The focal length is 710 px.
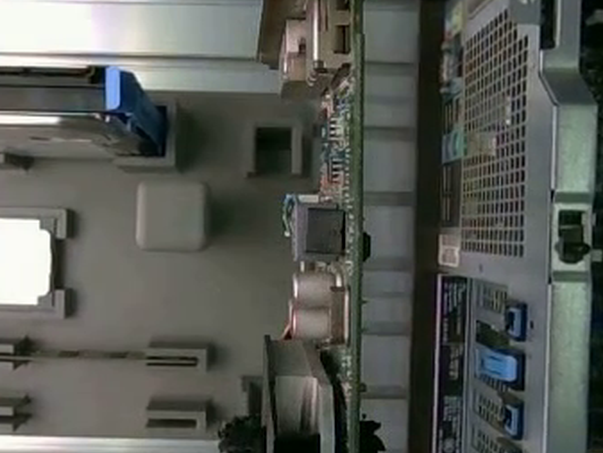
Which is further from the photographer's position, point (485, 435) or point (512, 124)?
point (485, 435)

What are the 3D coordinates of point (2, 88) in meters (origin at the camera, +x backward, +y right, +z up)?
(-0.269, -0.116, 0.054)

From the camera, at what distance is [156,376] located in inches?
16.42

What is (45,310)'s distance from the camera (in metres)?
0.40

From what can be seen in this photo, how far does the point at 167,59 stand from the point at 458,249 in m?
0.21

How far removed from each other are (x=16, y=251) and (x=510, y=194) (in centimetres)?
27.1

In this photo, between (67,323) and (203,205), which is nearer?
(203,205)

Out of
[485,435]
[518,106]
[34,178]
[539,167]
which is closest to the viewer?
[539,167]

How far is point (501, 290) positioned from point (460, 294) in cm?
8.8

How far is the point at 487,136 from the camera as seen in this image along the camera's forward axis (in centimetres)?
34.4

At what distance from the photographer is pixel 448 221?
1.323ft

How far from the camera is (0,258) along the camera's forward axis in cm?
39.8

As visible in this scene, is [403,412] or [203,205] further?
[403,412]

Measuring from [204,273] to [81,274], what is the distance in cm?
7.4

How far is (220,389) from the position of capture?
42.2cm

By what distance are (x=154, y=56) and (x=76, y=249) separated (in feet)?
0.41

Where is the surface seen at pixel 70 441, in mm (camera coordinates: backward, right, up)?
(-423, -142, -132)

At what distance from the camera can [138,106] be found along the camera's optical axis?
0.962 feet

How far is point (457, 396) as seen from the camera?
42.0cm

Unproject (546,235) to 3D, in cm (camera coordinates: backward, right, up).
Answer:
(-27.2, 9.3, -0.4)

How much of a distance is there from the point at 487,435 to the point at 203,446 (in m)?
0.17

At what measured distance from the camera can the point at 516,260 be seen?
0.993ft

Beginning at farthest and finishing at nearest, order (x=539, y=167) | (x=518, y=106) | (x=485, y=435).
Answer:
(x=485, y=435)
(x=518, y=106)
(x=539, y=167)
